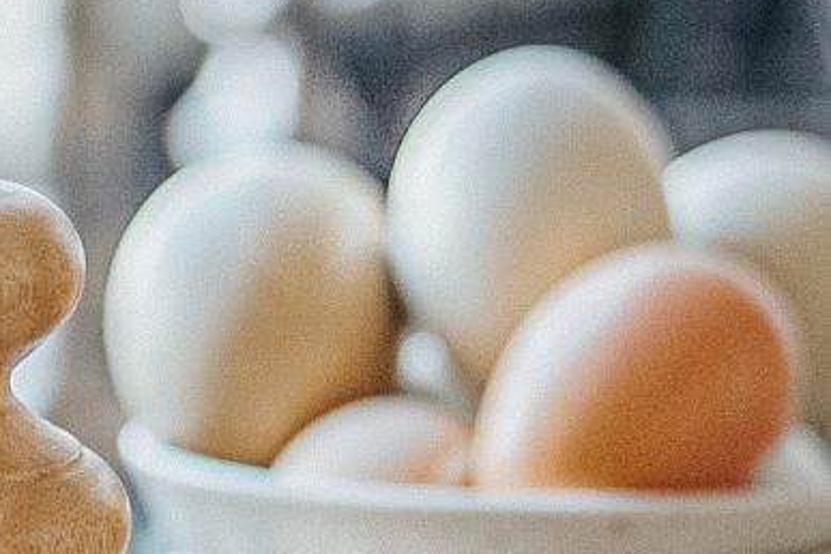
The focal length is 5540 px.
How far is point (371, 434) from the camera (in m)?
0.753
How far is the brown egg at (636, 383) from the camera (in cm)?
73.0
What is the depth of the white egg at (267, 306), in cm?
77.1
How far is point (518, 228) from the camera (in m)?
0.770
